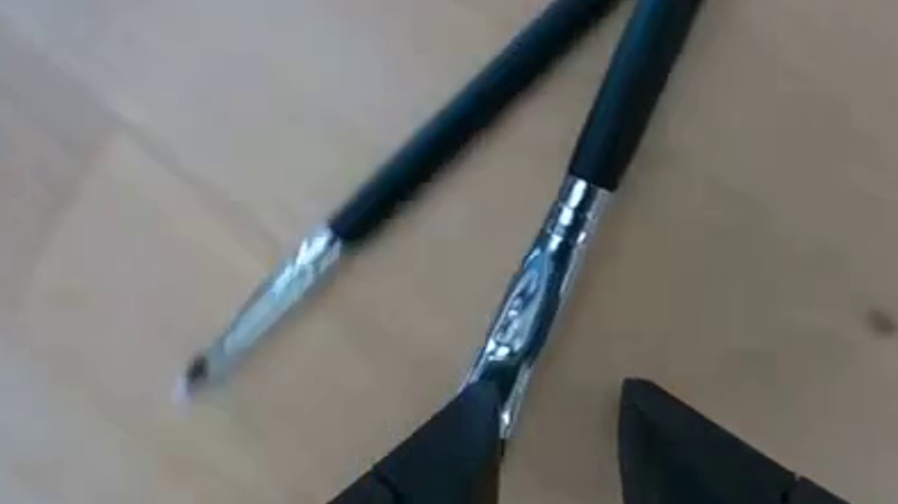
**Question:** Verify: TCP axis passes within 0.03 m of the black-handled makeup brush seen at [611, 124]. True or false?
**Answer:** false

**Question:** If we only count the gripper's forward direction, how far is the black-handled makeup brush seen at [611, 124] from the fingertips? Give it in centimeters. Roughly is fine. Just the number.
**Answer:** 2

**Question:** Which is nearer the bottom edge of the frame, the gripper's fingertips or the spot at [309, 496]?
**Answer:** the spot at [309, 496]

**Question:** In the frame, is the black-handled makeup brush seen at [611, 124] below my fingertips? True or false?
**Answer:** false

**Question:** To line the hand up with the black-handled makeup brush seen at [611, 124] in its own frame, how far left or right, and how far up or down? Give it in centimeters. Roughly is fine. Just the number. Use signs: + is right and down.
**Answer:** 1, -4

